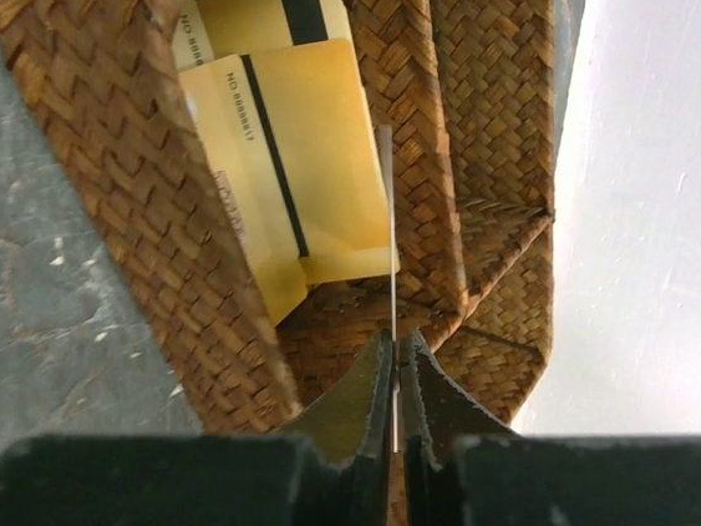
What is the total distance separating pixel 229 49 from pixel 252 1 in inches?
0.70

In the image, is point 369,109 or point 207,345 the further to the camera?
point 369,109

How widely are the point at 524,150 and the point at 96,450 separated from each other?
271mm

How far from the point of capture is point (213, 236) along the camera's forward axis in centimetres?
13.7

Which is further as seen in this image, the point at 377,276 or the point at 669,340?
the point at 669,340

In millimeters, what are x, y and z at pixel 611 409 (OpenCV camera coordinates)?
(251, 141, 490)

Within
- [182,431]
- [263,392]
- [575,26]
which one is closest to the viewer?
[263,392]

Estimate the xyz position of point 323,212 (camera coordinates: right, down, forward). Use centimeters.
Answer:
(-1.1, -2.1, 22.6)

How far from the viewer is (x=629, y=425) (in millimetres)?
481

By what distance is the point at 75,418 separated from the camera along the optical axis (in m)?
0.20

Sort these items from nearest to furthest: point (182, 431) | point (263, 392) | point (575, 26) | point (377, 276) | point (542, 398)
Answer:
point (263, 392) → point (182, 431) → point (377, 276) → point (575, 26) → point (542, 398)

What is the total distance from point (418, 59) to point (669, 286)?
0.38 meters

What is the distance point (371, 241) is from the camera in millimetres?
232

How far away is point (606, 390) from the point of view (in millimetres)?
492

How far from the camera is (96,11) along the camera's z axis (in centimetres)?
12.2

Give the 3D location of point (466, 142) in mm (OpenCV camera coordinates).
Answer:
(65, -67, 297)

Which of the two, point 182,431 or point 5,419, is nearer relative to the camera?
point 5,419

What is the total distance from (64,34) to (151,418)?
0.470 feet

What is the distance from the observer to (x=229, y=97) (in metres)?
0.20

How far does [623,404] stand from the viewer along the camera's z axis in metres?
0.48

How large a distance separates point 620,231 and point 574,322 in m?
0.10

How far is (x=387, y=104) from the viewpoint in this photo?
7.73 inches

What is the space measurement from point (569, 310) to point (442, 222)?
13.95 inches
